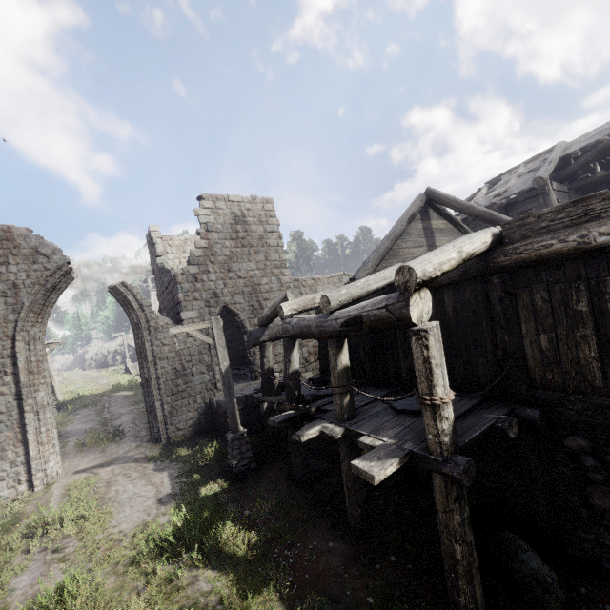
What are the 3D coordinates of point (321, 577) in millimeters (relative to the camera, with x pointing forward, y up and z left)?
(5332, -4757, -292)

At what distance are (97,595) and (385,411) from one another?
6108 millimetres

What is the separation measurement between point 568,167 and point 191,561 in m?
23.5

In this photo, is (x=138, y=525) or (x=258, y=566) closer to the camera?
(x=258, y=566)

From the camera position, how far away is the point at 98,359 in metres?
51.3

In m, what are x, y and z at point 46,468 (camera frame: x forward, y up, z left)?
(10.30, -5.52, 8.74)

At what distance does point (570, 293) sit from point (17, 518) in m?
14.2

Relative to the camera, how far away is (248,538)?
6.52 metres

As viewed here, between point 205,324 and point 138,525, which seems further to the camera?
point 205,324

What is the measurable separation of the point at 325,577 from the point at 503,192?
2026cm

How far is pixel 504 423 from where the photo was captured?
477cm

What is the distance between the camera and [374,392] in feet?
25.1

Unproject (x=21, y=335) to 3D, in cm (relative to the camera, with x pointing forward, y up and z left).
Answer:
(1059, -108, 984)

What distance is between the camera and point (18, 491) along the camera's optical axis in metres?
9.98

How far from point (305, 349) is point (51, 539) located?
11.6 metres

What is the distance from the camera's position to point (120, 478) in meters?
9.86

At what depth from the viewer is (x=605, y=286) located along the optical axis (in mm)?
4254

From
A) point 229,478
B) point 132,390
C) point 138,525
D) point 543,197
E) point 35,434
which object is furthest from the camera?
point 132,390

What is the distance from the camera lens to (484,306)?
18.6ft

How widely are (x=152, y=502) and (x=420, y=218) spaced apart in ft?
41.7

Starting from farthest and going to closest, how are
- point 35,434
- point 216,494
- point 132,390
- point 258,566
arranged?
point 132,390 > point 35,434 > point 216,494 > point 258,566

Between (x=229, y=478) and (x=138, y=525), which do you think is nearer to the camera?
(x=138, y=525)

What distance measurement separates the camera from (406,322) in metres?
4.43
